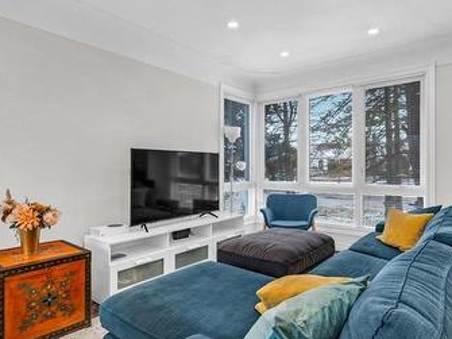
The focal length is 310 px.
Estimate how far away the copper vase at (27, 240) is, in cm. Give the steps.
Endpoints: (28, 229), (28, 256)
Real size ≈ 19.2 cm
Size in the image = 256 - 229 = 27 px
Depth = focal length × real size / size in the image = 310 × 19.2 / 27 = 220.4 cm
